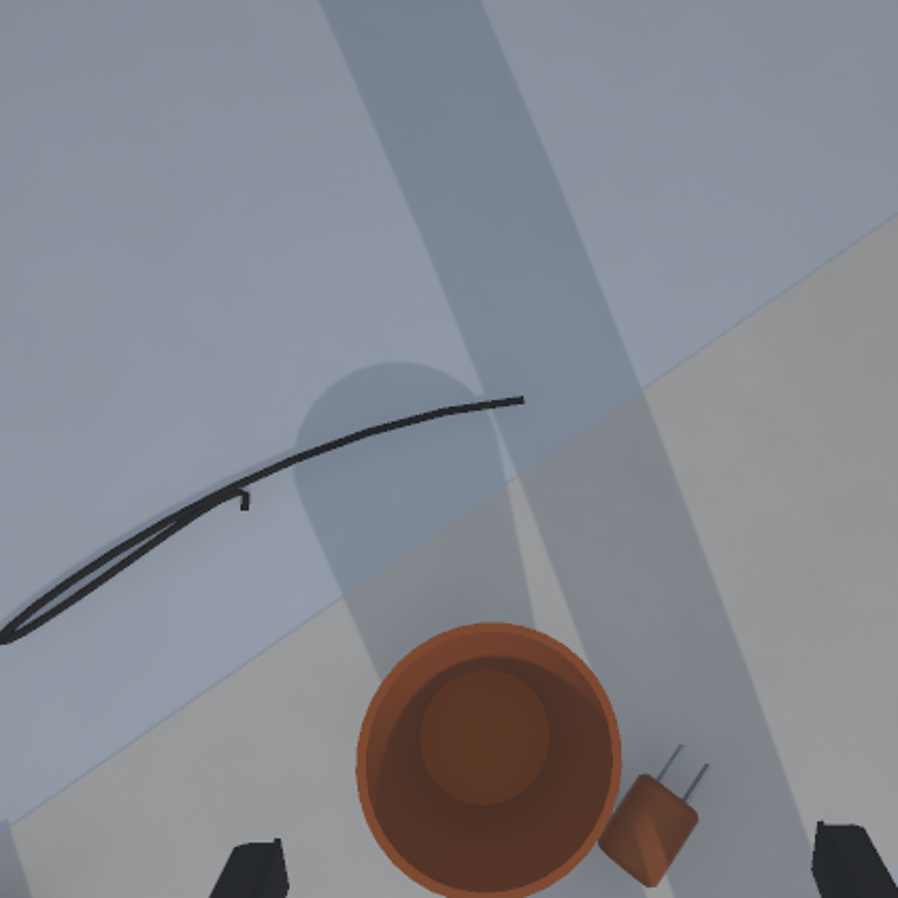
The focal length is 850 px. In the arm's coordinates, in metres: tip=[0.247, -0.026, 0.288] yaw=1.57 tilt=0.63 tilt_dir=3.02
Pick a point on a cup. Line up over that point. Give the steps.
Cup: pixel (488, 762)
Where the gripper would land if lowered straight down: (492, 721)
Error right in the image: about -0.002 m
Error up in the image: about -0.016 m
Image right, in the arm's axes = (cos(yaw), sin(yaw)) = (cos(1.57), sin(1.57)) = (0.001, 1.000)
Image up, in the arm's axes = (-sin(yaw), cos(yaw)) = (-1.000, 0.001)
Move = error right * image right + error up * image up = -0.002 * (0.001, 1.000) + (-0.016) * (-1.000, 0.001) = (0.016, -0.002) m
New position = tip + move = (0.247, -0.026) + (0.016, -0.002) = (0.263, -0.028) m
Distance to move = sqrt(0.016^2 + (-0.002)^2) = 0.016 m
Lined up already (within 0.02 m)? 0.016 < 0.02, so yes
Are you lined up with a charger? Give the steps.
Charger: pixel (652, 824)
Where the gripper would land if lowered straight down: (492, 721)
Error right in the image: about 0.059 m
Error up in the image: about -0.037 m
Image right, in the arm's axes = (cos(yaw), sin(yaw)) = (cos(1.57), sin(1.57)) = (0.001, 1.000)
Image up, in the arm's axes = (-sin(yaw), cos(yaw)) = (-1.000, 0.001)
Move = error right * image right + error up * image up = 0.059 * (0.001, 1.000) + (-0.037) * (-1.000, 0.001) = (0.037, 0.059) m
New position = tip + move = (0.247, -0.026) + (0.037, 0.059) = (0.284, 0.033) m
Distance to move = sqrt(0.037^2 + 0.059^2) = 0.070 m
Lined up (within 0.02 m)? 0.070 >= 0.02, so no
